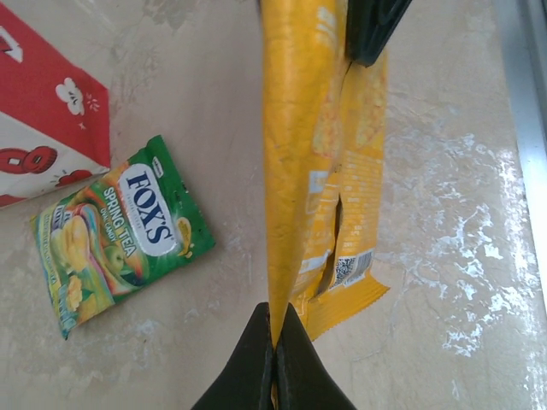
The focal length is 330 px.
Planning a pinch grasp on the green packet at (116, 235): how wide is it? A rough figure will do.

approx. 0.16 metres

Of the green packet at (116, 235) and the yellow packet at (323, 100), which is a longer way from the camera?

the green packet

